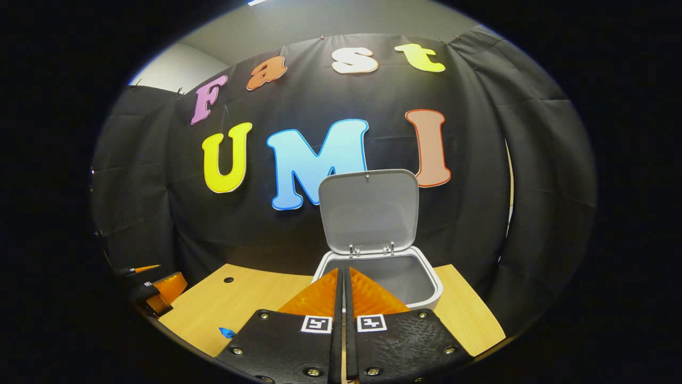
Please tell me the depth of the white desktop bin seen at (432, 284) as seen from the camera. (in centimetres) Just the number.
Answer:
19.7
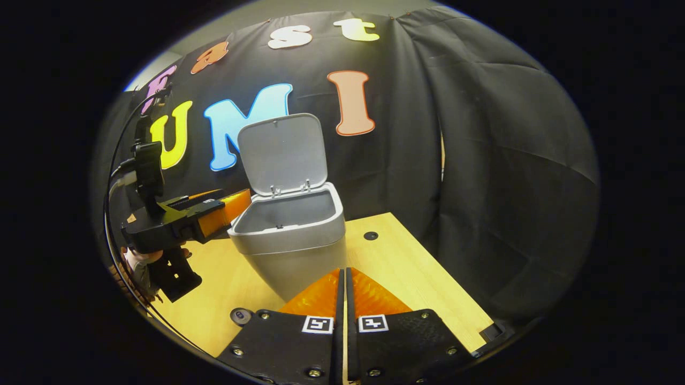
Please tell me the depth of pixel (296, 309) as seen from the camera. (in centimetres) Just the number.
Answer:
7.4
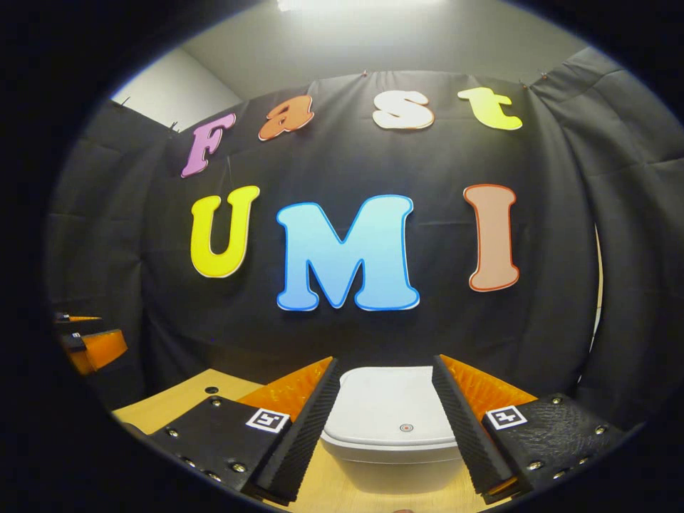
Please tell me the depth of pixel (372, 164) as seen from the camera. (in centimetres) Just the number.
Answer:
54.7
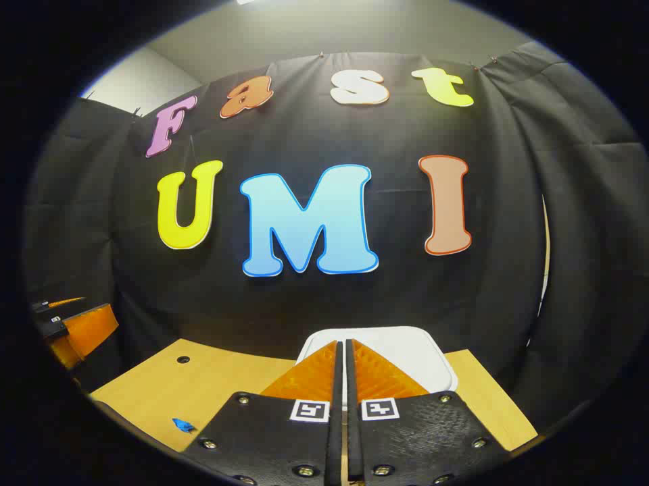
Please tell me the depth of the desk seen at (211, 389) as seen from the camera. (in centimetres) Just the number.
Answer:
41.8
